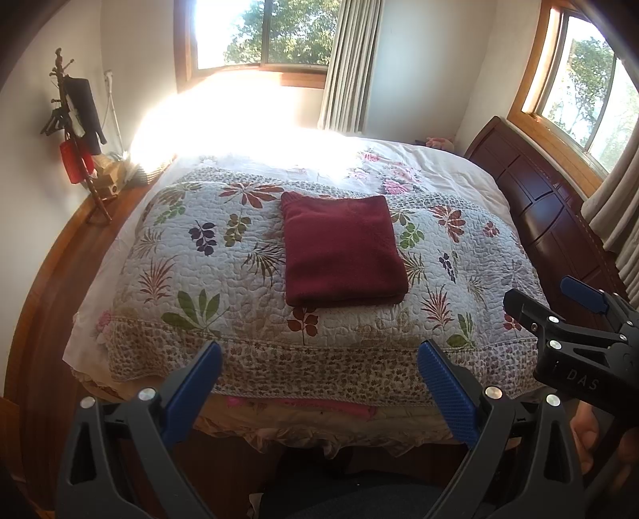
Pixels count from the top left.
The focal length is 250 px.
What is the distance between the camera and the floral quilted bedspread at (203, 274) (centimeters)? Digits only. 46.8
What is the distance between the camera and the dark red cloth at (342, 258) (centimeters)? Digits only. 46.8
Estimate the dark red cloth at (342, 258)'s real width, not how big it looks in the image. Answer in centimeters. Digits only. 22.2
